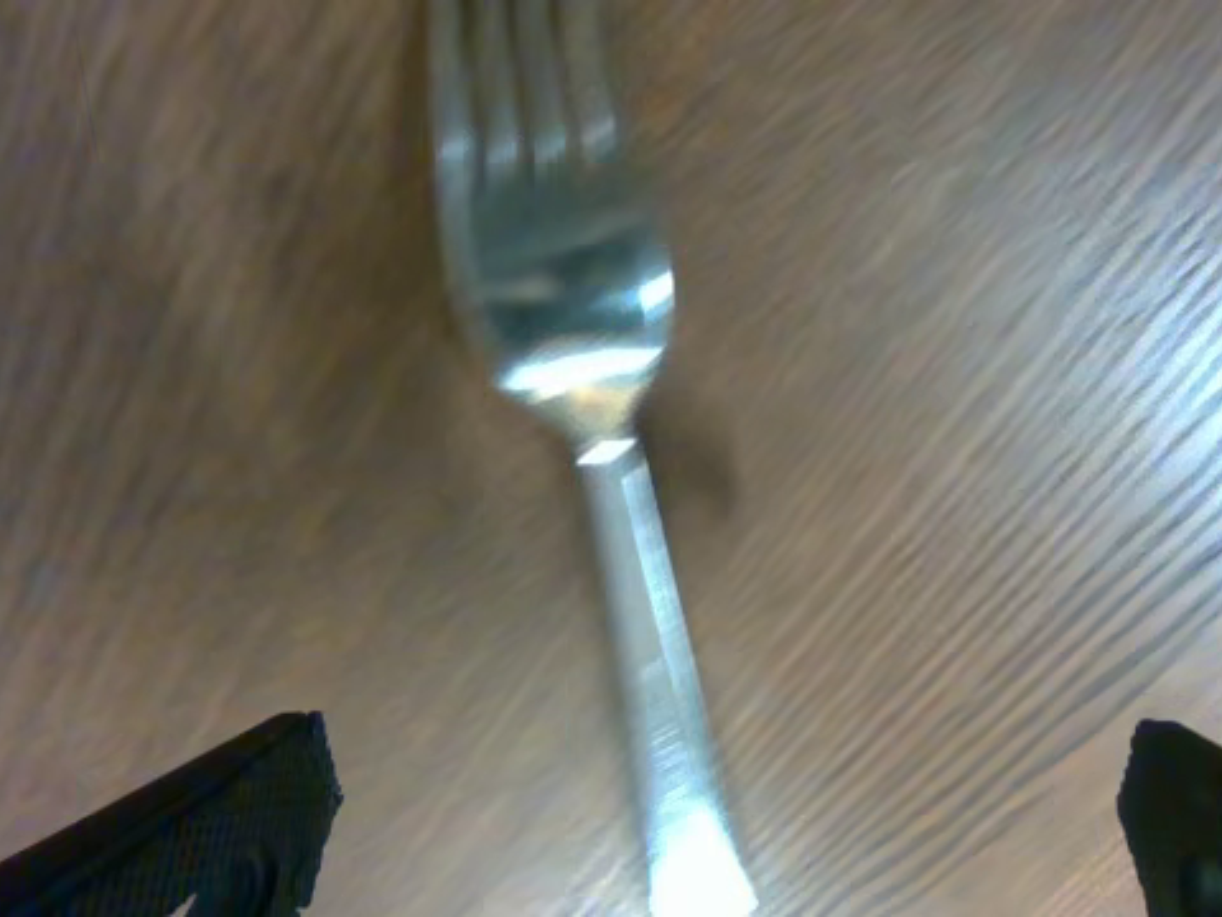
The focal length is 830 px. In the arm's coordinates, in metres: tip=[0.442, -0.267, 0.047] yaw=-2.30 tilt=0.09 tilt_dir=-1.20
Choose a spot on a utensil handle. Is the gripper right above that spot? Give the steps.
Utensil handle: at (696, 874)
Where the gripper would land: (710, 550)
Error right in the picture: about -0.002 m
Error up in the picture: about -0.077 m
Picture right, in the arm's axes = (cos(yaw), sin(yaw)) = (cos(-2.30), sin(-2.30)) = (-0.666, -0.746)
Picture up, in the arm's axes = (-sin(yaw), cos(yaw)) = (0.746, -0.666)
Move = error right * picture right + error up * picture up = -0.002 * (-0.666, -0.746) + (-0.077) * (0.746, -0.666) = (-0.056, 0.053) m
Target = tip + move = (0.442, -0.267) + (-0.056, 0.053) = (0.386, -0.214) m
Length of the move = sqrt((-0.056)^2 + 0.053^2) = 0.077 m
Lined up (within 0.02 m)? 0.077 >= 0.02, so no
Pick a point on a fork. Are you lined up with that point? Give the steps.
Fork: at (551, 233)
Where the gripper would land: (710, 550)
Error right in the picture: about -0.024 m
Error up in the picture: about 0.054 m
Picture right, in the arm's axes = (cos(yaw), sin(yaw)) = (cos(-2.30), sin(-2.30)) = (-0.666, -0.746)
Picture up, in the arm's axes = (-sin(yaw), cos(yaw)) = (0.746, -0.666)
Move = error right * picture right + error up * picture up = -0.024 * (-0.666, -0.746) + 0.054 * (0.746, -0.666) = (0.056, -0.018) m
Target = tip + move = (0.442, -0.267) + (0.056, -0.018) = (0.498, -0.285) m
Length of the move = sqrt(0.056^2 + (-0.018)^2) = 0.059 m
Lined up (within 0.02 m)? 0.059 >= 0.02, so no
